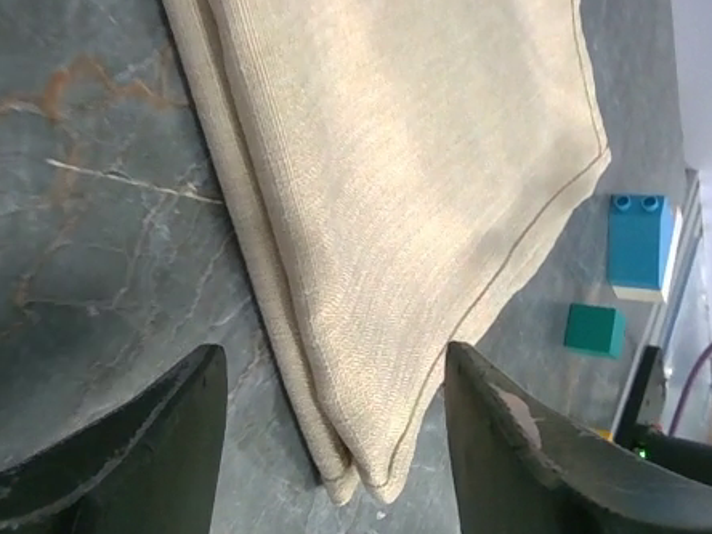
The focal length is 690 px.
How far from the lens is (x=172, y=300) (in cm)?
16.0

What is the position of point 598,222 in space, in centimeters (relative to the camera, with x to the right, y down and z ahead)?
(14.9, -2.7, 42.7)

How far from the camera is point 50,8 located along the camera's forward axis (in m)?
0.130

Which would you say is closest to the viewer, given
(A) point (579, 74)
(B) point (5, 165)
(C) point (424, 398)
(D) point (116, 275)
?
(B) point (5, 165)

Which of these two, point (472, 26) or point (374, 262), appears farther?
point (472, 26)

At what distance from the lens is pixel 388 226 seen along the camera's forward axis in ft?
0.754

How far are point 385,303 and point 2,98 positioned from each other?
0.137 metres

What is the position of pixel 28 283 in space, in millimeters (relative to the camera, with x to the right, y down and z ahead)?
(-63, 3, 131)

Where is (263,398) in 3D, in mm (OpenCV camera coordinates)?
(-25, 36, 190)

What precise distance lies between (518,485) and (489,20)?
238 mm

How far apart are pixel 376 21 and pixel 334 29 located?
22mm

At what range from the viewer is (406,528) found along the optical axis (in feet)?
0.864

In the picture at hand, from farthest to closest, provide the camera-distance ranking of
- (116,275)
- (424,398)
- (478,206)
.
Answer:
(478,206) > (424,398) > (116,275)

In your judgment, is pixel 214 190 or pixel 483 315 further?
pixel 483 315

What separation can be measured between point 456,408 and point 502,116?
7.91 inches

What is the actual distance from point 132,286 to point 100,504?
0.089m

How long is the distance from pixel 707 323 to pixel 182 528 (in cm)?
81.2

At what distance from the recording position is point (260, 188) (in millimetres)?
174

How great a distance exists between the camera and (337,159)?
8.10 inches

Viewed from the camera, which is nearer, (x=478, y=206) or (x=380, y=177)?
(x=380, y=177)

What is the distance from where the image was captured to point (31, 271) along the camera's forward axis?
0.431 ft

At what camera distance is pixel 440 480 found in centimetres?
28.2

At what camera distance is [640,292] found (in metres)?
0.452
